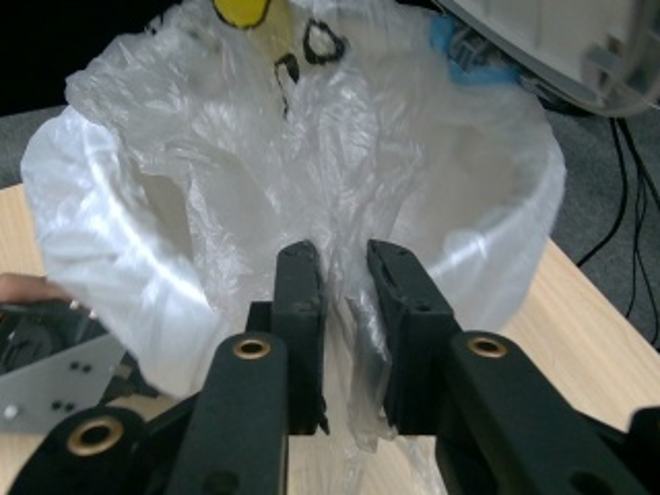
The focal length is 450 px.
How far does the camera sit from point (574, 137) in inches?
64.50

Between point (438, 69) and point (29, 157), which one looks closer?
point (29, 157)

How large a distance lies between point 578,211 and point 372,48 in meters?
1.396

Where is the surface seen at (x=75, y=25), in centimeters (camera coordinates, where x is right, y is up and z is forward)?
(-58.6, 51.0, 98.9)

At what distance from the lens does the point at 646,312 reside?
1281mm

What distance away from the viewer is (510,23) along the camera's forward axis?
0.704ft

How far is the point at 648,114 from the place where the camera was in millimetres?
1753

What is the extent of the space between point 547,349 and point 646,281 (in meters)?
1.144

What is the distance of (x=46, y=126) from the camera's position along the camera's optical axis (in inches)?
7.96

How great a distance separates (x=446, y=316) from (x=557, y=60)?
175mm

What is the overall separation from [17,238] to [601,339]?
1.889 ft

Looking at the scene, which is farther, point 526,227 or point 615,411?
point 615,411

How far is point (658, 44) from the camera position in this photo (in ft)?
0.452

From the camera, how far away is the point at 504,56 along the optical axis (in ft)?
0.782

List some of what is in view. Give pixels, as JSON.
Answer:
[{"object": "bag liner", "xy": [176, 194]}]

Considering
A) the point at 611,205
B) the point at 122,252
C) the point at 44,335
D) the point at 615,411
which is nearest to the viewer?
the point at 122,252

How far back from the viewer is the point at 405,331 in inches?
3.10

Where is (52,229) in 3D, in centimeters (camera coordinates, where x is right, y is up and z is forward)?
(-11.9, 0.8, 18.5)
